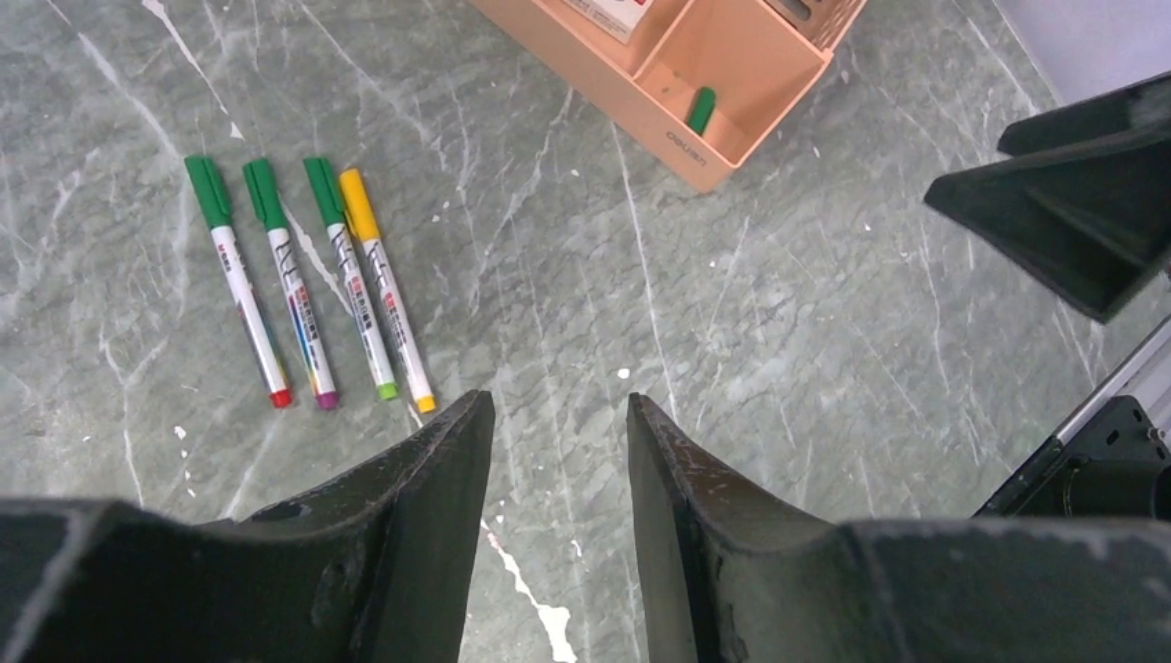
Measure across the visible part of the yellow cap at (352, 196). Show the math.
Real size ~ 4.1 cm
Edges: (344, 171), (367, 239)
Size in pixels = sqrt((367 - 344)**2 + (239 - 171)**2) = 72 px
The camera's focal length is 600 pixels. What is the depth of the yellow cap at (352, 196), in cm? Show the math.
Depth = focal length * real size / size in pixels = 600 * 4.1 / 72 = 34.2 cm
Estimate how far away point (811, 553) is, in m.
0.038
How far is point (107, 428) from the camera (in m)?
0.289
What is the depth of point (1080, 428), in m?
0.460
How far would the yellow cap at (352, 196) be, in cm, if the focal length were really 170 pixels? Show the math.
Depth = focal length * real size / size in pixels = 170 * 4.1 / 72 = 9.7 cm
